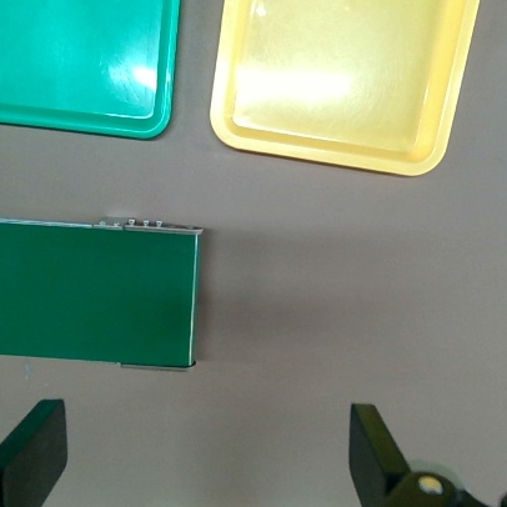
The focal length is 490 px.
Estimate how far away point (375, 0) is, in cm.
53.1
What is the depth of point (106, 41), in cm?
53.5
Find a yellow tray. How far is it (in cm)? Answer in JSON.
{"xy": [354, 50], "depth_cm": 54.1}
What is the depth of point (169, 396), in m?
0.61
